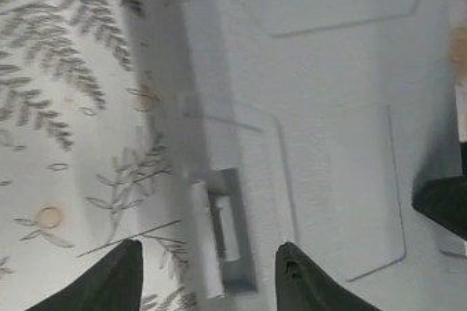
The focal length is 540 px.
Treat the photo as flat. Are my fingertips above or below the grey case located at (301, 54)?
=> below
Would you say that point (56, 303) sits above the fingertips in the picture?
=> no
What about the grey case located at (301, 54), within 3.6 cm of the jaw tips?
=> no
